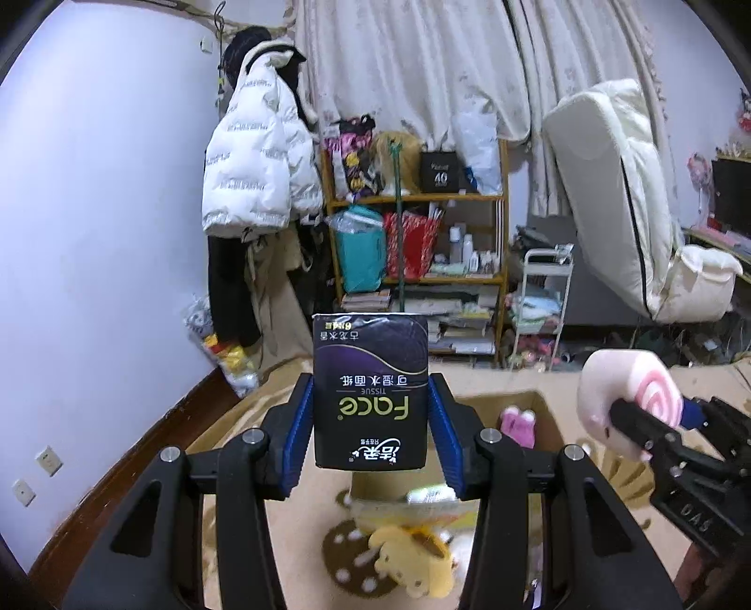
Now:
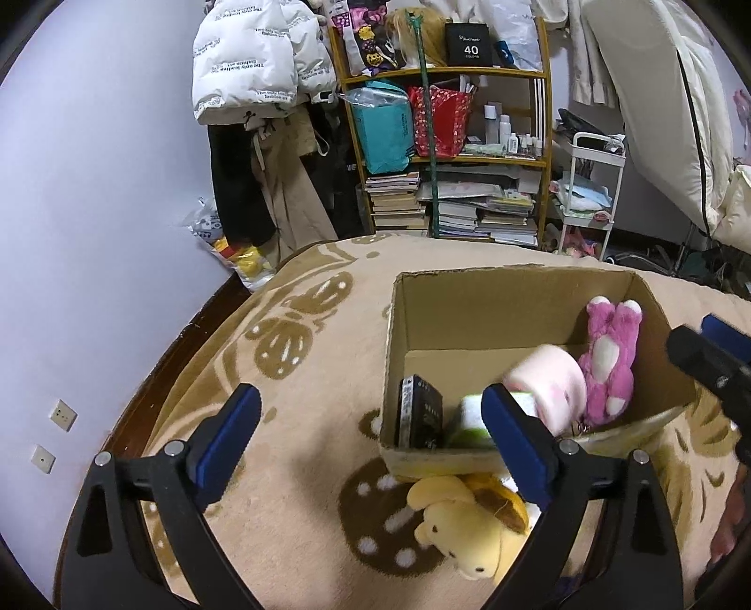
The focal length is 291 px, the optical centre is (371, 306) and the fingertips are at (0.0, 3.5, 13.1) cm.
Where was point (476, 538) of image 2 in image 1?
[413, 563]
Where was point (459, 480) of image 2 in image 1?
[402, 528]
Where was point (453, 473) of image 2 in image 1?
[399, 523]
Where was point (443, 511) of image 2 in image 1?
[392, 546]
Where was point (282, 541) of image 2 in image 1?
[281, 573]
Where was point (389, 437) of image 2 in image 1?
[358, 492]
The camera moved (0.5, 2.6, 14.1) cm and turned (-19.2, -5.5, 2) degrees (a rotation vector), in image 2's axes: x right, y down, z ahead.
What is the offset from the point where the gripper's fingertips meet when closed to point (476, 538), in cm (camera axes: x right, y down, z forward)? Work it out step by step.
Same point in image 1: (413, 563)
Lens distortion: too large to triangulate
Depth by eye ≈ 13.1 cm
Right of the camera ≈ 6.7 cm
Down from the camera ≈ 14.8 cm
From the fingertips = (right, down, depth) − fingertips = (6.7, 14.8, 13.1) − (0.0, 3.5, 13.1) = (6.7, 11.3, 0.0) cm
Would the fingertips close on that exact spot? no
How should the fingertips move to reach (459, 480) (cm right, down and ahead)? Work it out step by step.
Same point in image 1: (402, 528)
Lens distortion: too large to triangulate
Depth by eye ≈ 16.7 cm
Right of the camera ≈ 6.1 cm
Down from the camera ≈ 12.0 cm
From the fingertips = (right, down, depth) − fingertips = (6.1, 12.0, 16.7) − (0.0, 3.5, 13.1) = (6.1, 8.5, 3.6) cm
Would the fingertips close on that exact spot? no
